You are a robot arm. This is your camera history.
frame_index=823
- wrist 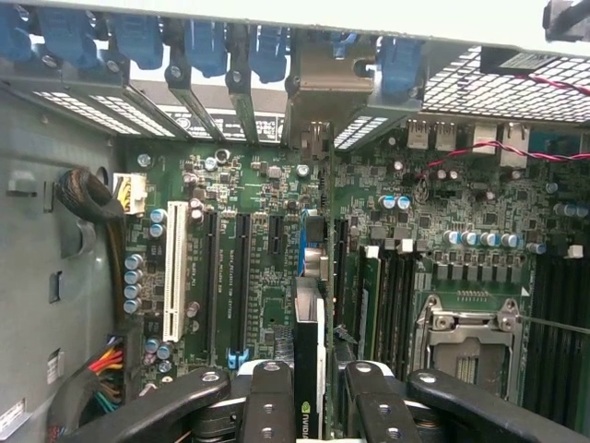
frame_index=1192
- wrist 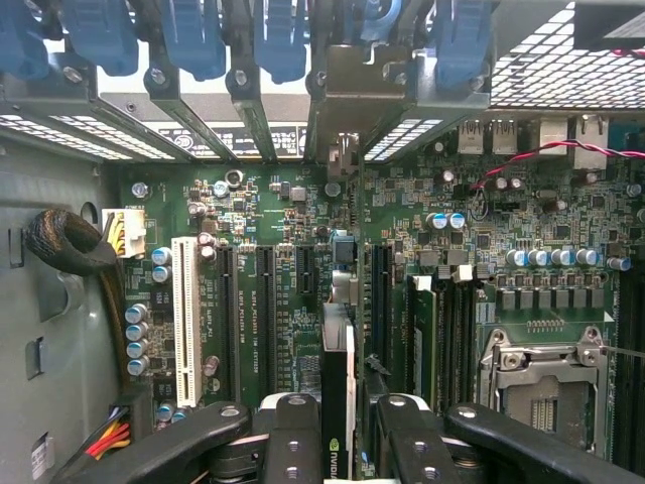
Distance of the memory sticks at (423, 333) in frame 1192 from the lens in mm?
197

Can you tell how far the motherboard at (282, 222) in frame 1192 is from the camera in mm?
211

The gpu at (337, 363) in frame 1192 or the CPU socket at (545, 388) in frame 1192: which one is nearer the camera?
gpu

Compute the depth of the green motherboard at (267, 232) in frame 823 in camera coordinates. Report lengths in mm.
235

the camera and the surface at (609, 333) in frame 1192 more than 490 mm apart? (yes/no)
No.

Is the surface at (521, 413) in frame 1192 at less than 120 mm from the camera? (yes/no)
No.

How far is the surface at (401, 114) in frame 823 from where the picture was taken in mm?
134

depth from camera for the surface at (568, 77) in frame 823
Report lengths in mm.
127

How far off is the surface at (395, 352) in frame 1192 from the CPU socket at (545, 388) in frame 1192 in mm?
90

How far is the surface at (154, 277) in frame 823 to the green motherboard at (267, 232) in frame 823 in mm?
78

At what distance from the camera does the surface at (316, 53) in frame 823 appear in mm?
118

